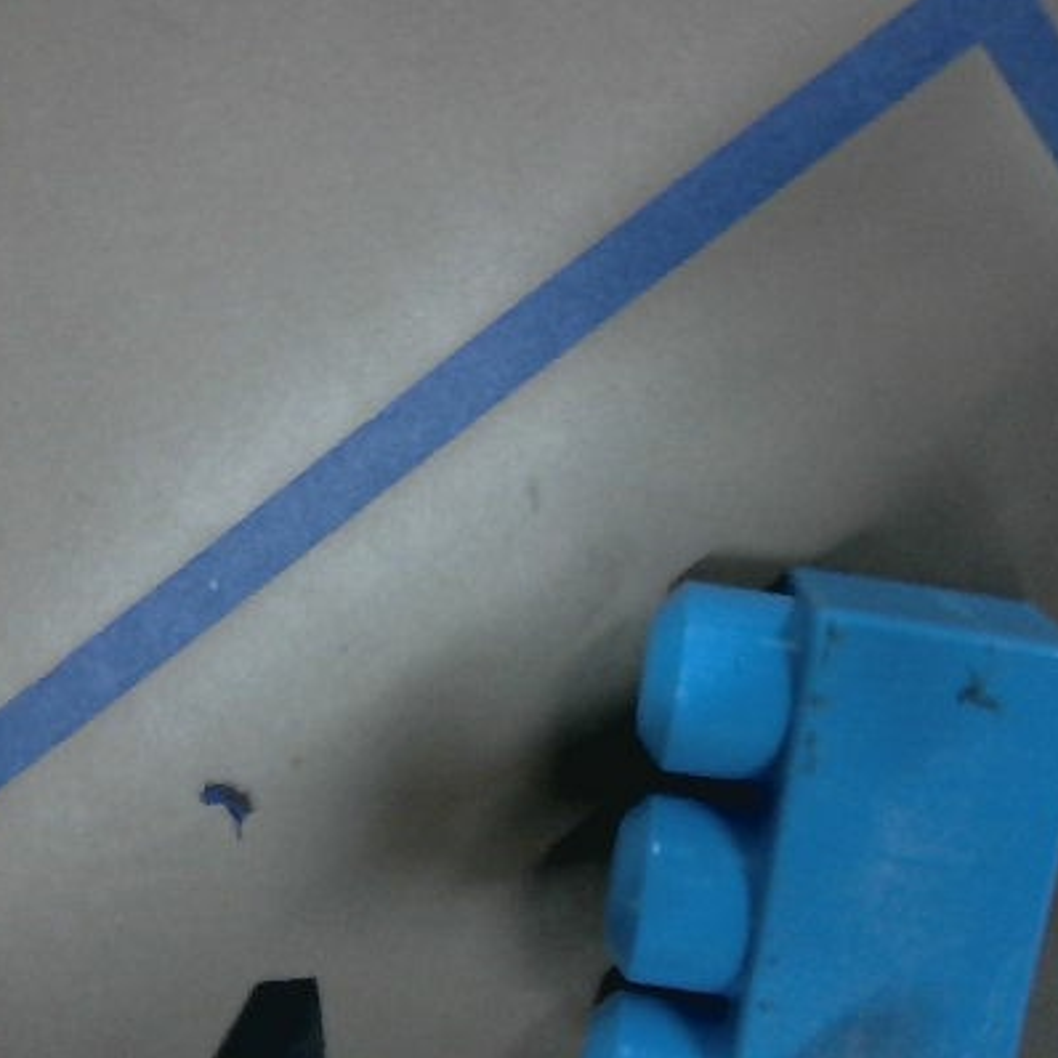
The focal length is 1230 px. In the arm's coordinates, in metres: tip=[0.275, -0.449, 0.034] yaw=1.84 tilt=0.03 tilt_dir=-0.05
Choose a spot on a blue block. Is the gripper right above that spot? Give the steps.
Blue block: at (825, 942)
Going straight down, the gripper lands at: (701, 957)
Gap right in the image ≈ 0.017 m
Gap up in the image ≈ 0.005 m
Image right, in the arm's axes = (cos(yaw), sin(yaw)) = (cos(1.84), sin(1.84)) = (-0.266, 0.964)
Image up, in the arm's axes = (-sin(yaw), cos(yaw)) = (-0.964, -0.266)
Move = gap right × image right + gap up × image up = 0.017 × (-0.266, 0.964) + 0.005 × (-0.964, -0.266) = (-0.009, 0.015) m
New position = tip + move = (0.275, -0.449) + (-0.009, 0.015) = (0.266, -0.434) m
Distance to move = √((-0.009)² + 0.015²) = 0.017 m
Lined up (within 0.02 m)? 0.017 < 0.02, so yes
